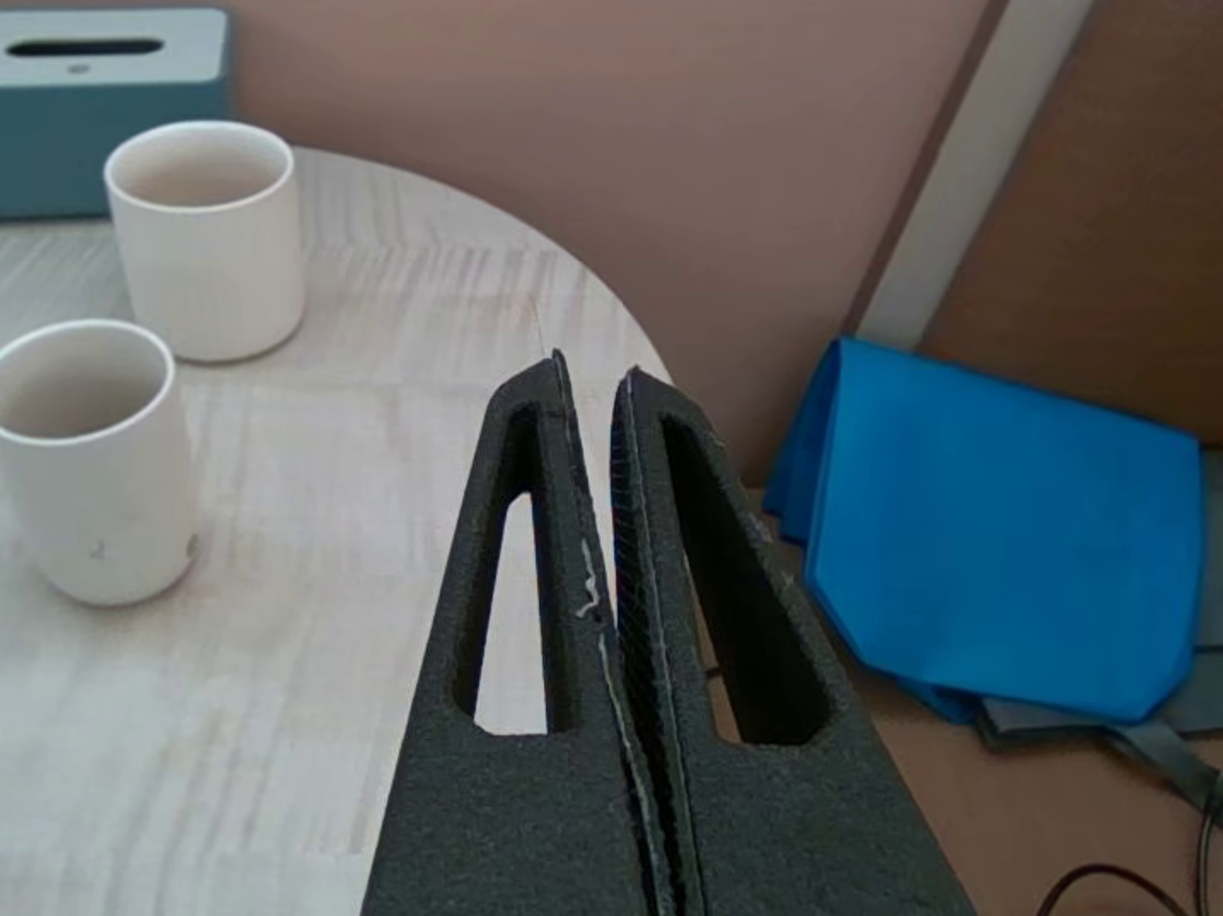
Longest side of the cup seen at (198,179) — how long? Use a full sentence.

Based on the photo, the length of the cup seen at (198,179) is estimated at 128 millimetres.

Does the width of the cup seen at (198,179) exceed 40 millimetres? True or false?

True

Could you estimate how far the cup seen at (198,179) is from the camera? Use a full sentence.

The distance between the lens and the cup seen at (198,179) is 589 millimetres.

